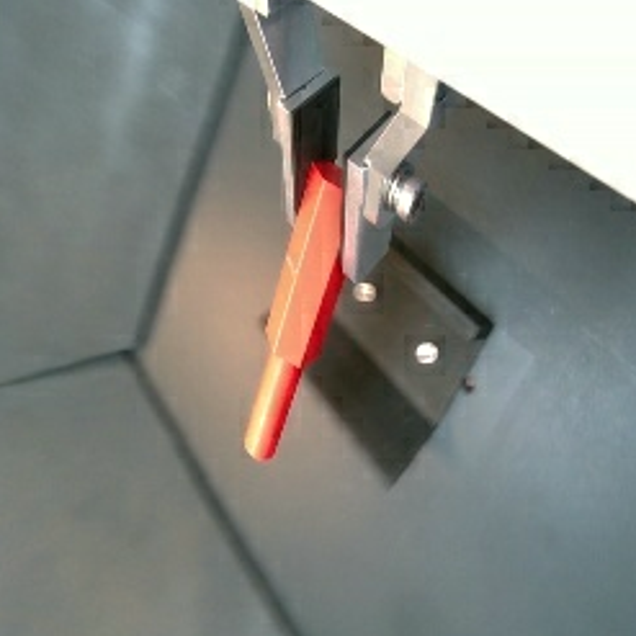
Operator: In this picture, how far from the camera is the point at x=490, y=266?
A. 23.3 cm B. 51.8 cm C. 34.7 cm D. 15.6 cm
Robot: A.
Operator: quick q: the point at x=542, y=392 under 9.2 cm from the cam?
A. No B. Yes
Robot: A.
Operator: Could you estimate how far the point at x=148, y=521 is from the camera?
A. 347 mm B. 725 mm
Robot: A.
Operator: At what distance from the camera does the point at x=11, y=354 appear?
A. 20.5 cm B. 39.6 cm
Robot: B.
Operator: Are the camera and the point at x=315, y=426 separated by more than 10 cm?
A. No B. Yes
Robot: B.
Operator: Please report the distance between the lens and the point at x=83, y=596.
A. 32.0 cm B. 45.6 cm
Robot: A.
